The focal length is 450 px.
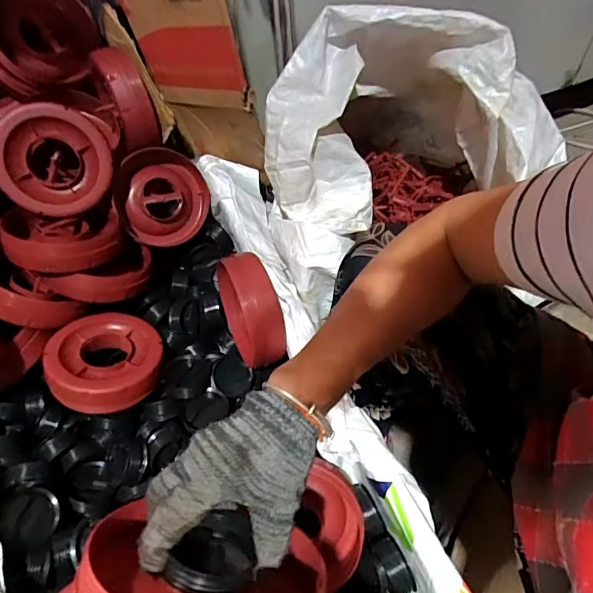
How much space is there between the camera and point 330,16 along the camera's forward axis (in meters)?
0.587

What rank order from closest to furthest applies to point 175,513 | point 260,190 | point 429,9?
point 175,513 → point 429,9 → point 260,190

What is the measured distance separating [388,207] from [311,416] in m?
0.532

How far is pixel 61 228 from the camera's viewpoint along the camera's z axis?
70.5cm

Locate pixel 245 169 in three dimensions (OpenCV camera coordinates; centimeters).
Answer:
(-9.6, -24.1, 84.5)

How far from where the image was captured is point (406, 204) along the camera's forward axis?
77.4 cm

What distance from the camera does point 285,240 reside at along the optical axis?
613 millimetres

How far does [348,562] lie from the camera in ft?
1.770

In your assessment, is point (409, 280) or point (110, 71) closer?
point (409, 280)

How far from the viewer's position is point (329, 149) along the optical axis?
1.976ft

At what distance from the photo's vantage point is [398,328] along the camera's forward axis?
353 mm

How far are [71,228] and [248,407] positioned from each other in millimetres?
538

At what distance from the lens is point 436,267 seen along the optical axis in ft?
1.117

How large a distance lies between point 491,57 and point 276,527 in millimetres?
570

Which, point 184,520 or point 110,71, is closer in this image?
point 184,520

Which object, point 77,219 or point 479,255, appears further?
point 77,219

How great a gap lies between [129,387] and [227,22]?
1.682 feet

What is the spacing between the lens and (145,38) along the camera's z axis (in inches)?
27.19

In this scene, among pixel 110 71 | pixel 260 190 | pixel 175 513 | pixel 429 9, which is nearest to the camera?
pixel 175 513

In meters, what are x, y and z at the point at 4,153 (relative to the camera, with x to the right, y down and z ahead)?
(-0.412, -0.202, 0.630)

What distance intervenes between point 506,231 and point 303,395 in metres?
0.176

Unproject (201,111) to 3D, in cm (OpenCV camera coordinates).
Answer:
(-16.3, -31.9, 77.1)

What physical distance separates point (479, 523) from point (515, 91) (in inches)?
21.59
